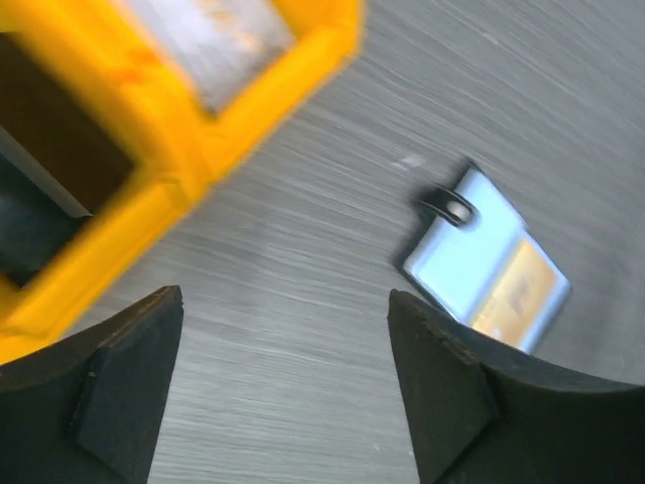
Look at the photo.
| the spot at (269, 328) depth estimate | 11 in. |
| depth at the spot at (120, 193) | 8 in. |
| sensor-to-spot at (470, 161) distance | 13 in. |
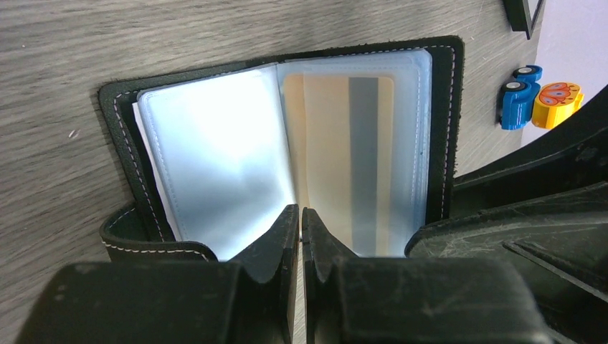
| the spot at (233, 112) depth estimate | 5 in. |
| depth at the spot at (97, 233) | 4 in. |
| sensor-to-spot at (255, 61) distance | 5 in. |
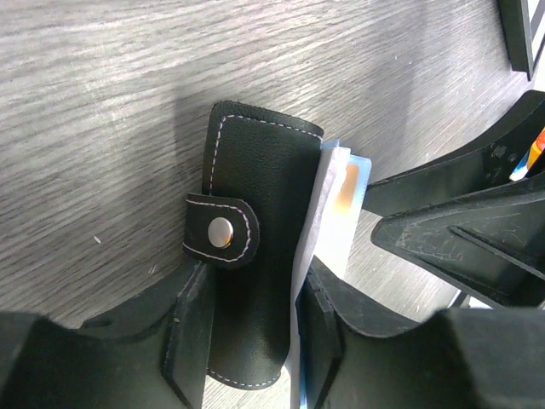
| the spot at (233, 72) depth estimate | 5 in. |
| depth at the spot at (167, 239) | 5 in. |
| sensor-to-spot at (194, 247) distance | 5 in. |
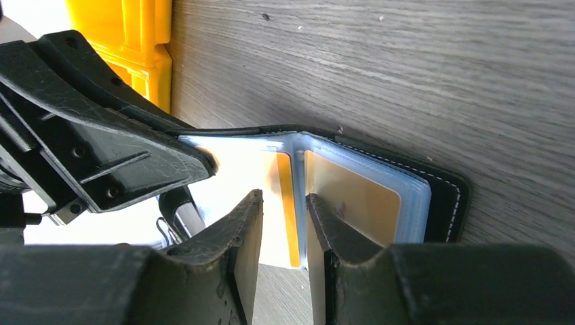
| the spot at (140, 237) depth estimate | 30 in. |
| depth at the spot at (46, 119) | 6 in. |
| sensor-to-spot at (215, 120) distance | 11 in. |
